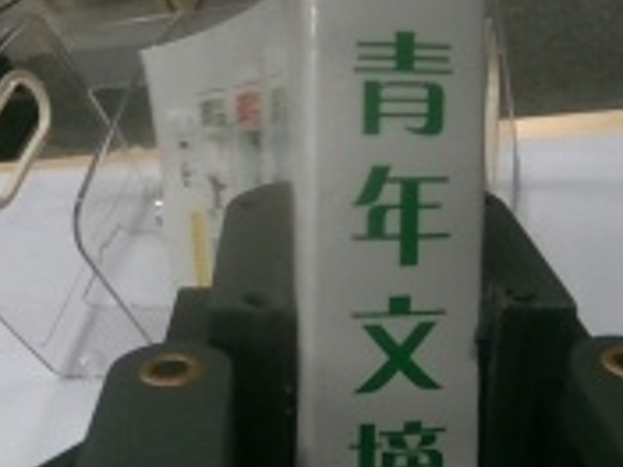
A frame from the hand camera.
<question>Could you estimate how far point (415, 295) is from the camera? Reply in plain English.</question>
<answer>From the viewpoint of this photo, point (415, 295) is 0.080 metres away.</answer>
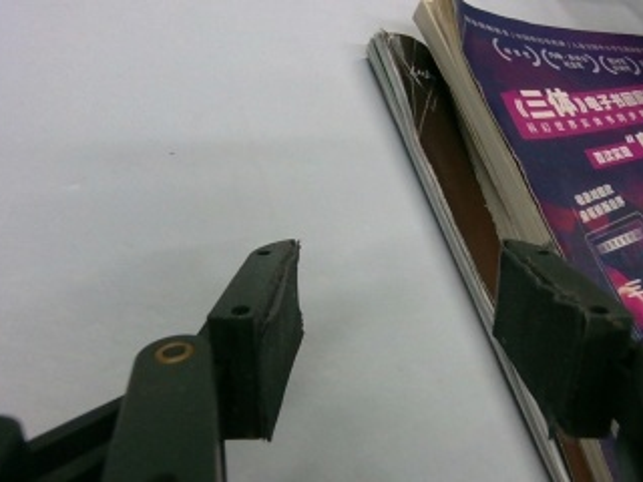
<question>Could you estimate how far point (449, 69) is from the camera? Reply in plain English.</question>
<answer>From the viewpoint of this photo, point (449, 69) is 0.182 metres away.</answer>
